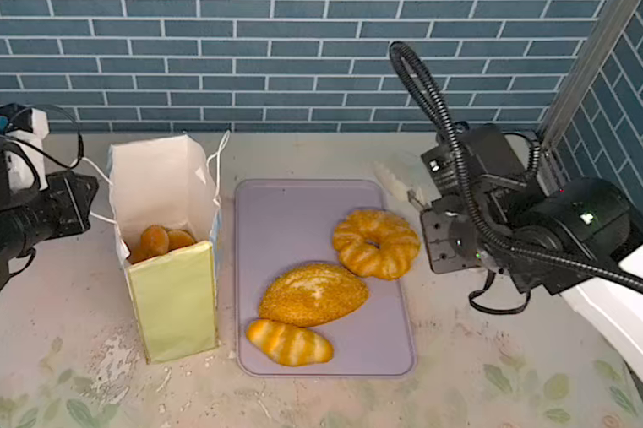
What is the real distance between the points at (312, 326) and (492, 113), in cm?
63.1
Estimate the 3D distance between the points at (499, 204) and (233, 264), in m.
0.587
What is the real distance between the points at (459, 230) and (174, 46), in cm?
69.3
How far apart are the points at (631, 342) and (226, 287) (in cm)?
64.7
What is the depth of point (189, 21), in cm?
108.8
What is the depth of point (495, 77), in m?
1.181
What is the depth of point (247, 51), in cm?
113.4
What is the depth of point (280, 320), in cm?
94.9
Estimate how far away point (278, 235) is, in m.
1.083
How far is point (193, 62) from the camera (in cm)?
114.9
